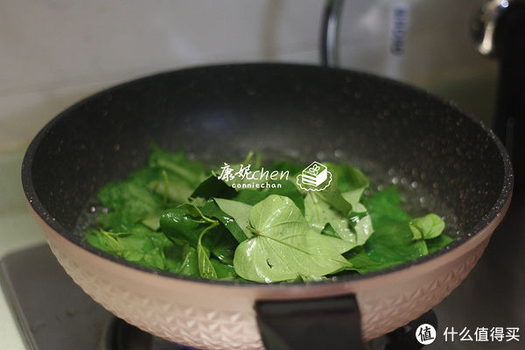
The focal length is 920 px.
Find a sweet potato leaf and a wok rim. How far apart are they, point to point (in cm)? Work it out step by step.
Sweet potato leaf: pixel (284, 245), depth ≈ 57.0 cm
Wok rim: pixel (451, 248), depth ≈ 51.5 cm
Offset in the image plane ≈ 9.2 cm
Depth offset = 57.0 − 51.5 = 5.5 cm
Total distance = √(offset in the image plane² + depth offset²) = √(9.2² + 5.5²) = 10.7 cm
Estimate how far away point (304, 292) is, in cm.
48.8
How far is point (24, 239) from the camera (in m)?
0.767
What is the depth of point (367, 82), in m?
0.728
